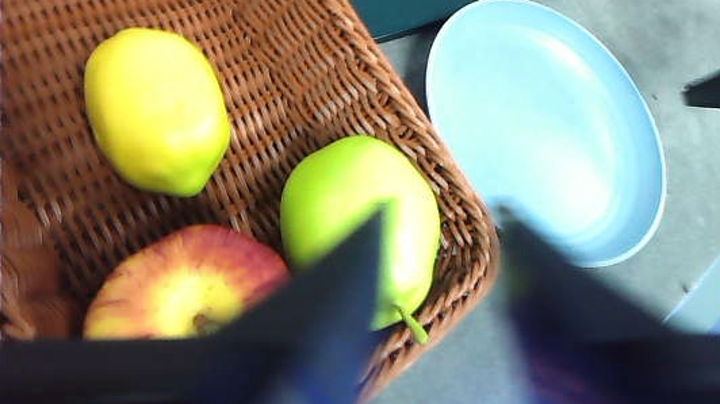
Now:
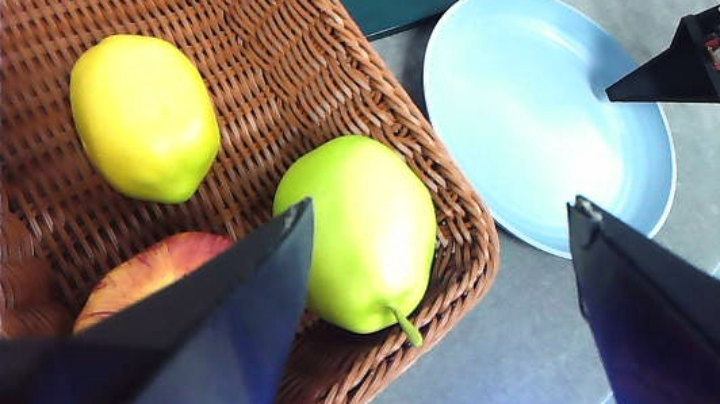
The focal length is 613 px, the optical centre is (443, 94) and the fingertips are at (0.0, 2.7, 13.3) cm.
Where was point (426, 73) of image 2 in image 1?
[429, 78]
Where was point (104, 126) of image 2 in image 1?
[119, 118]
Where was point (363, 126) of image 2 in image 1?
[368, 127]
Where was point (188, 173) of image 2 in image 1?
[199, 168]
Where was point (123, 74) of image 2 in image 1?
[141, 68]
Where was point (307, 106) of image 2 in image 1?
[313, 105]
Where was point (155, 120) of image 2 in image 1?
[171, 115]
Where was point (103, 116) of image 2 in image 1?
[118, 109]
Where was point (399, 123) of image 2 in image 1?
[405, 126]
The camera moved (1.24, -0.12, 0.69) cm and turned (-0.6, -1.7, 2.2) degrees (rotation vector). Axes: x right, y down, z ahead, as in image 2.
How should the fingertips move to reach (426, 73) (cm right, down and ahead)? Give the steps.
Match in image 1: (429, 78)
Lens distortion: small
Corrected for the turn = (429, 78) rotated by (0.6, 1.7, -2.2) degrees = (446, 72)
Shift in x = 446 − 426 = 20 px
Pixels from centre = 446 − 443 = 3 px
Depth = (focal length × move right − pixels from centre × move ahead) / shift = (613 × 1.24 − 3 × 0.69) / 20 = (760.12 − 2.07) / 20 = 758.05 / 20 = 37.9 cm
Right of the camera = (x − centre x) × depth / focal length = (426 − 443) × 37.9 / 613 = -1.1 cm
Down from the camera = (y − centre y) × depth / focal length = (73 − 94) × 37.9 / 613 = -1.3 cm
Offset = (right, down, depth) − fingertips = (-1.1, -1.3, 37.9) − (0.0, 2.7, 13.3) = (-1.1, -4.0, 24.6) cm
Is that point where the fingertips would close? no
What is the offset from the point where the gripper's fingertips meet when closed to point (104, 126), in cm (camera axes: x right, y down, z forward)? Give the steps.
Match in image 1: (119, 118)
Lens distortion: small
Corrected for the turn = (119, 118) rotated by (0.6, 1.7, -2.2) degrees = (143, 123)
Shift in x = 143 − 104 = 39 px
Pixels from centre = 143 − 443 = -300 px
Depth = (focal length × move right − pixels from centre × move ahead) / shift = (613 × 1.24 − (-300) × 0.69) / 39 = (760.12 − (-207)) / 39 = 967.12 / 39 = 24.8 cm
Right of the camera = (x − centre x) × depth / focal length = (104 − 443) × 24.8 / 613 = -13.7 cm
Down from the camera = (y − centre y) × depth / focal length = (126 − 94) × 24.8 / 613 = 1.3 cm
Offset = (right, down, depth) − fingertips = (-13.7, 1.3, 24.8) − (0.0, 2.7, 13.3) = (-13.7, -1.4, 11.5) cm
Is that point where the fingertips would close? no
